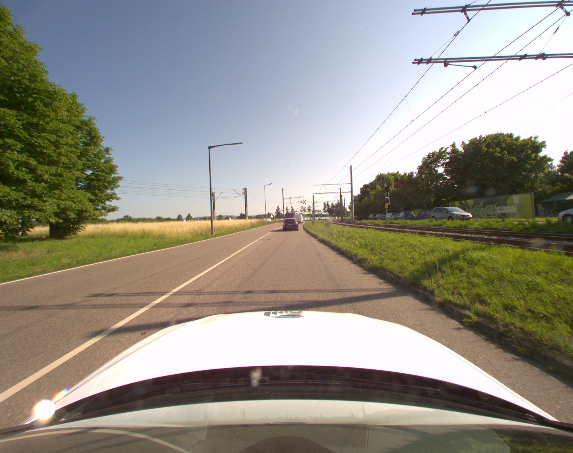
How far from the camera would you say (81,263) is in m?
8.68

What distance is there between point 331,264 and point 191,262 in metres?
4.88

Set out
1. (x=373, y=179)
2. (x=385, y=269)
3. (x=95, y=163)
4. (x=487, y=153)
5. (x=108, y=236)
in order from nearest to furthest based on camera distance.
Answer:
1. (x=385, y=269)
2. (x=95, y=163)
3. (x=108, y=236)
4. (x=487, y=153)
5. (x=373, y=179)

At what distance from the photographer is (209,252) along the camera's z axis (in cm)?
1108

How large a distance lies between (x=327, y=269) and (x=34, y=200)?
12195 mm

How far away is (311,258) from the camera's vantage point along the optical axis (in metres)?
9.00

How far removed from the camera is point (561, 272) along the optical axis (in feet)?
12.0

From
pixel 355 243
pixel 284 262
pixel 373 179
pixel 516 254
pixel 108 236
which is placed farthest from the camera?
pixel 373 179

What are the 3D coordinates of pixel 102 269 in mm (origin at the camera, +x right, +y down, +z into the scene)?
(-5917, 1375, 7558)

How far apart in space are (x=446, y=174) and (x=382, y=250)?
52004mm

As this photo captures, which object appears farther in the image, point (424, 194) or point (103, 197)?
point (424, 194)

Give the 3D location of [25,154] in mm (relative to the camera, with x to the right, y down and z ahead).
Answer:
(-10842, -2954, 9543)

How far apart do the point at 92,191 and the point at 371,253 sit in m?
20.6

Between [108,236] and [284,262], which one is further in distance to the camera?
[108,236]

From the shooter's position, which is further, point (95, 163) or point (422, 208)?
point (422, 208)

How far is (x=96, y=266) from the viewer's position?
8170 mm

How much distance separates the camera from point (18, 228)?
10.1 metres

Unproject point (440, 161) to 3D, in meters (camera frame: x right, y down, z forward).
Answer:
(29.56, -12.41, 46.60)

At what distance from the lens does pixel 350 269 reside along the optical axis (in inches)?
280

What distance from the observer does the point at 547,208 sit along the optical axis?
4018 centimetres

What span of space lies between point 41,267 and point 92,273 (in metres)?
2.28

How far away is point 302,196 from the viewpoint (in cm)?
7403

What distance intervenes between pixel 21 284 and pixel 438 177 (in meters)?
58.6
